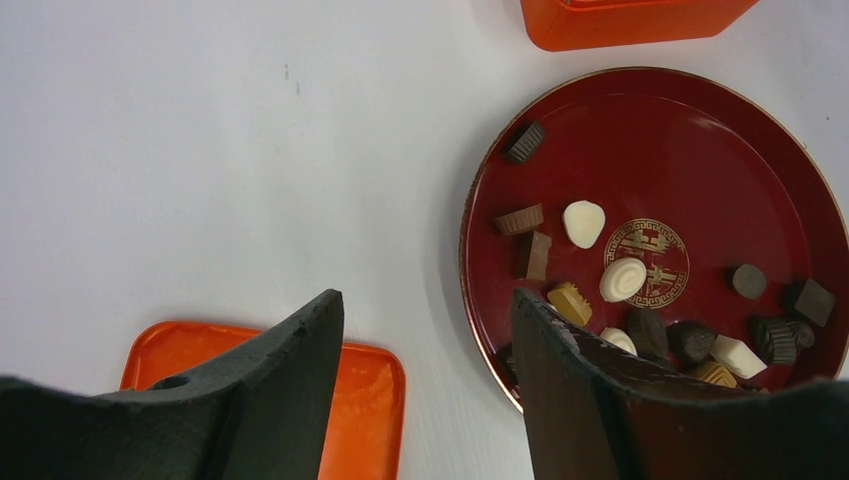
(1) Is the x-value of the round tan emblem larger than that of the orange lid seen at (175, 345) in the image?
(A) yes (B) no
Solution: (A) yes
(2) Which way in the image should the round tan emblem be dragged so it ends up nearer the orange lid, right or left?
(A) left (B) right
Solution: (A) left
